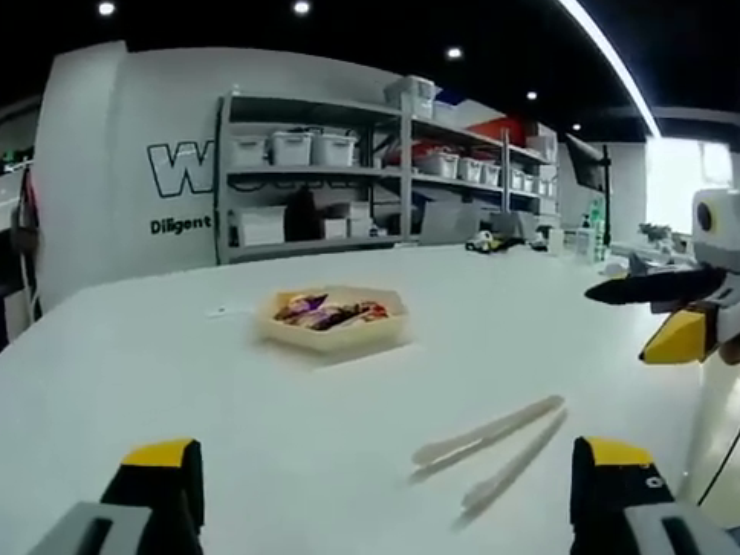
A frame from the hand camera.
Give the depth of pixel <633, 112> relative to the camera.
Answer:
Depth: 3.1 metres.
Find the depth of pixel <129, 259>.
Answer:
The camera is 2.0 metres from pixel <129, 259>.
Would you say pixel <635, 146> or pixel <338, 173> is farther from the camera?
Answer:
I think pixel <635, 146>.
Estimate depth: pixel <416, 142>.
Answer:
The depth is 3.3 metres.
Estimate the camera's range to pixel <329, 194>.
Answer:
Maybe 2.9 metres.
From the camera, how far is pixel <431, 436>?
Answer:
About 0.2 metres.
